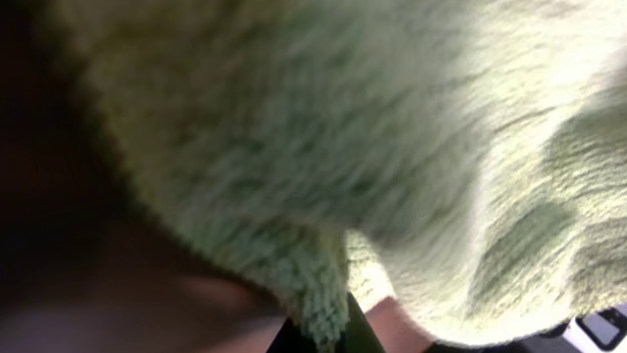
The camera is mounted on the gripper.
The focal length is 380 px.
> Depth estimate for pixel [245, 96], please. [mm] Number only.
66
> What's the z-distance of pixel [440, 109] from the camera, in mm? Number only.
88
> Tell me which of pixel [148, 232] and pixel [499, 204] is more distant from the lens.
pixel [499, 204]
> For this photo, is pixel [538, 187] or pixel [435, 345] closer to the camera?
pixel [538, 187]
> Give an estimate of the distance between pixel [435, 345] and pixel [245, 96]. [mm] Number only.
323
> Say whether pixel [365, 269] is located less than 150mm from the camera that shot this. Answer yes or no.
Yes.
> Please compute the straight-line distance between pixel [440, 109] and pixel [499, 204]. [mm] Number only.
51
